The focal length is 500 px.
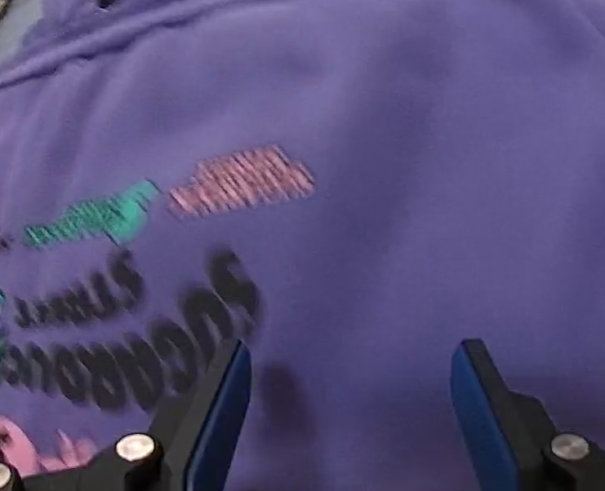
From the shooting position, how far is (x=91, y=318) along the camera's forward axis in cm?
17.1

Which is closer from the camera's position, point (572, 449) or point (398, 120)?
point (572, 449)

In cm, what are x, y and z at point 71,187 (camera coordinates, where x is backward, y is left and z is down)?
(-20.7, 10.4, -2.5)

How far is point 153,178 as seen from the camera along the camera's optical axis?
19.0cm

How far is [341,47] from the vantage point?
0.196 m

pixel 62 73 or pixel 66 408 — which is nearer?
pixel 66 408

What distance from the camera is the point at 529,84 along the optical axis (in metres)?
0.170

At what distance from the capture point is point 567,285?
0.436 feet

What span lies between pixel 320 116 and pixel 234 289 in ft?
0.232

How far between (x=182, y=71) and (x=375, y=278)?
0.445ft

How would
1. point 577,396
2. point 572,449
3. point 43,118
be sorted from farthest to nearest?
point 43,118
point 577,396
point 572,449

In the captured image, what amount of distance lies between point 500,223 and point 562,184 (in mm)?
25

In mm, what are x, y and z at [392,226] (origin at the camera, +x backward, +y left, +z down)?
(-157, -28, -6)

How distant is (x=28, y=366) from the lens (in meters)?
0.173

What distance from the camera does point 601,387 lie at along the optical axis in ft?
0.382

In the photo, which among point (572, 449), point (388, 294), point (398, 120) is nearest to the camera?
point (572, 449)

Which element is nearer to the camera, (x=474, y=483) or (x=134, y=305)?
(x=474, y=483)

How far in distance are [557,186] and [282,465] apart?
122 millimetres

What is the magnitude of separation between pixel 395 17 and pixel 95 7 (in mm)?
207

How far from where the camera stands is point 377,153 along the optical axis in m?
0.169

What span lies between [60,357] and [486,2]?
9.26 inches

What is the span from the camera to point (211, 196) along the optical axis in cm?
17.6

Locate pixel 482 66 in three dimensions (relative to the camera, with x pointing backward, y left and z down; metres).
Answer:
(-0.183, -0.071, -0.072)
